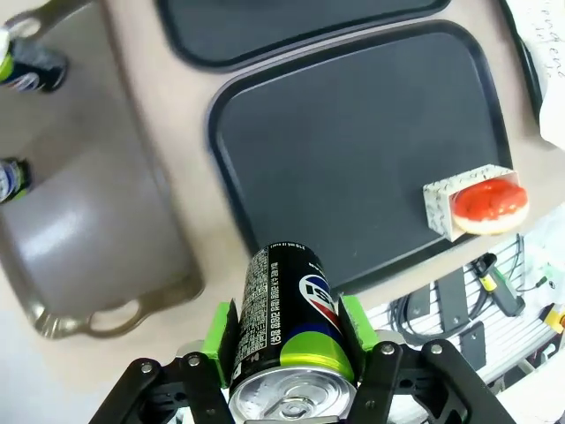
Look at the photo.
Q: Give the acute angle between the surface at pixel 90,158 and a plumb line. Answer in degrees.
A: 90
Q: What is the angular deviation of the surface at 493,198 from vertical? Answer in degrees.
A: 19
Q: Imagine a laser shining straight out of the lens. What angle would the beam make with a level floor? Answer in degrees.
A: 75
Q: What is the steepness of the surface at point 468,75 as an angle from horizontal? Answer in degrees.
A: 0
